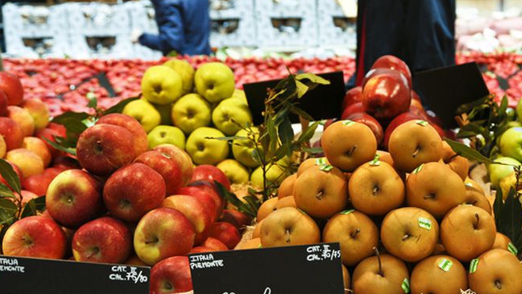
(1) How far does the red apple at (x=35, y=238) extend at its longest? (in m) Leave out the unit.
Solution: 0.08
